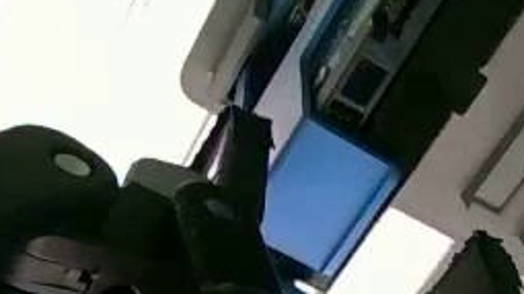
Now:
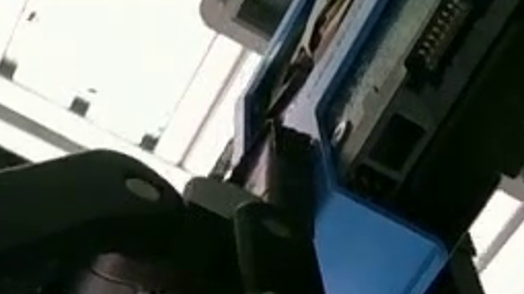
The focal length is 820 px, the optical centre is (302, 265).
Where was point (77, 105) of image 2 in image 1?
hidden
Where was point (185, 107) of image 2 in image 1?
hidden
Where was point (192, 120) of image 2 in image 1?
hidden
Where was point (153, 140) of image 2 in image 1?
hidden
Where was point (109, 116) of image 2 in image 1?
hidden
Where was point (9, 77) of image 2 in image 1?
out of view
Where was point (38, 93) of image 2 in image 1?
out of view
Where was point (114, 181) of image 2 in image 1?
on the gripper
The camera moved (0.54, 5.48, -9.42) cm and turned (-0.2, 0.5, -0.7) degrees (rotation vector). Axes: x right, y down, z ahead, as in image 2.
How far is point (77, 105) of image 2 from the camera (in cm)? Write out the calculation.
Same point in image 1: hidden, so can't triangulate
Depth by eye ≈ 42.3 cm
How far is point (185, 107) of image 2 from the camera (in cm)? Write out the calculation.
Same point in image 1: hidden, so can't triangulate
Depth by eye ≈ 42.4 cm
